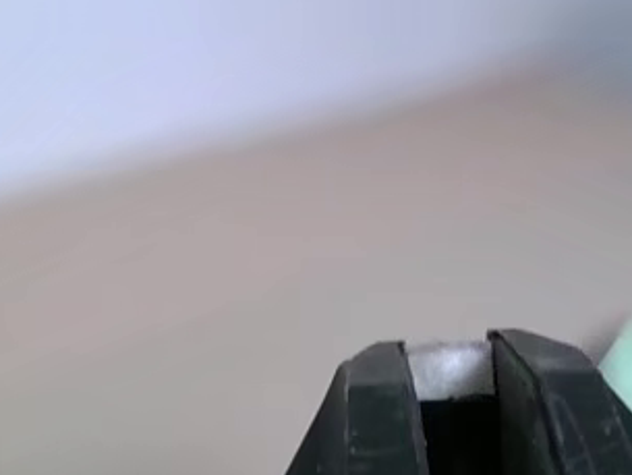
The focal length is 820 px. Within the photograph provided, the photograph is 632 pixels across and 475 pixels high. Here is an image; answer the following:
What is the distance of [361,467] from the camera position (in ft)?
0.224

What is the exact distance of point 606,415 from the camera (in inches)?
2.83

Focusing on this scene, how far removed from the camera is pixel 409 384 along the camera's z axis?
0.264 feet

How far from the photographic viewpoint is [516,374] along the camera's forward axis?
0.264ft

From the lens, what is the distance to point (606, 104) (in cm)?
82.1

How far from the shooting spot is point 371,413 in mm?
75
